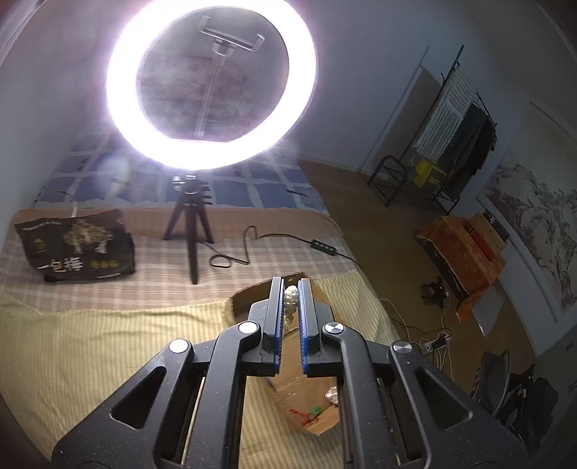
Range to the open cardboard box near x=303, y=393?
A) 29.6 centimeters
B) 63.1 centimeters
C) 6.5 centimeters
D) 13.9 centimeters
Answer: A)
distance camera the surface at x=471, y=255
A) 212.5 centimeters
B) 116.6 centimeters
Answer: B)
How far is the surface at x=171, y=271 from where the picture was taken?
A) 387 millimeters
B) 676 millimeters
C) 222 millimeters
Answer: A)
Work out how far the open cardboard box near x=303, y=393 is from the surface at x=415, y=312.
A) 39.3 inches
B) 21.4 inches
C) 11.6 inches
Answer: A)
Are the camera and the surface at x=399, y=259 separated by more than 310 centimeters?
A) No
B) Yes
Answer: A)
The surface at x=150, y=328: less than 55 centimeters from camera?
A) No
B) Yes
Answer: B)
